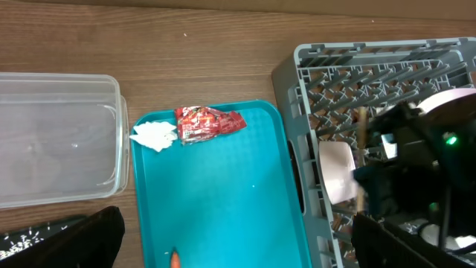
Question: Which half of the frame is the worse place to drop a tool that must not touch the tissue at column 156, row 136, right or left?
Answer: left

Question: After mirroring the image left-to-right, is the tissue on the right or left side?
Answer: right

